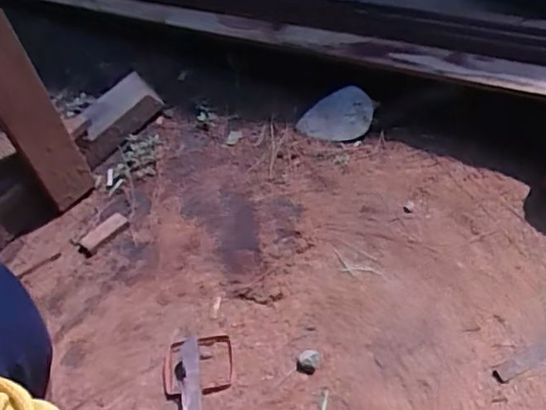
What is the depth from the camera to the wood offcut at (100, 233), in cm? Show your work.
Opposite edges: (84, 248), (122, 214)
Physical size across the line of sight ~ 6.7 cm
Size in pixels = sqrt((122 - 84)**2 + (248 - 214)**2) = 51 px
Focal length ~ 590 px
Depth = focal length * physical size / size in pixels = 590 * 6.7 / 51 = 77.5 cm
